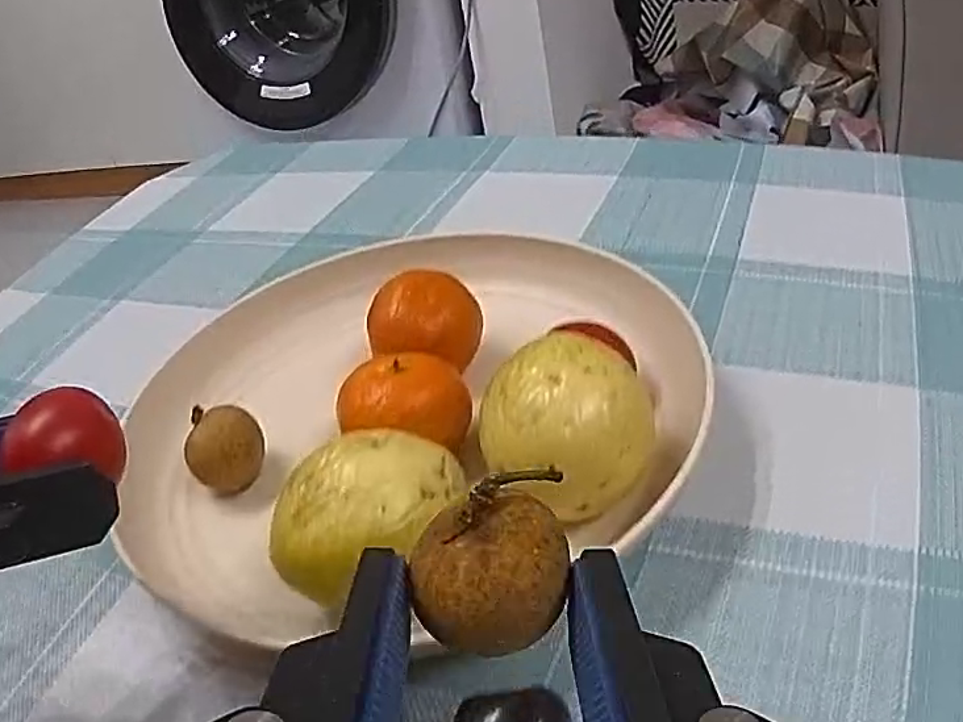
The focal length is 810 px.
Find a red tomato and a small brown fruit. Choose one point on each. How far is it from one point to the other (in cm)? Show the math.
Red tomato: at (63, 425), depth ≈ 16.1 cm
Small brown fruit: at (224, 449), depth ≈ 25.0 cm
Gap across the image ≈ 1.5 cm
Depth gap = 25.0 - 16.1 = 8.9 cm
Total distance = √(gap across the image² + depth gap²) = √(1.5² + 8.9²) = 9.0 cm
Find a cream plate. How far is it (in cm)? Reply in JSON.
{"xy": [275, 354], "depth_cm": 31.9}
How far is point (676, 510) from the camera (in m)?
0.23
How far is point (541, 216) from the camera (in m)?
0.40
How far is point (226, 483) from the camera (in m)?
0.26
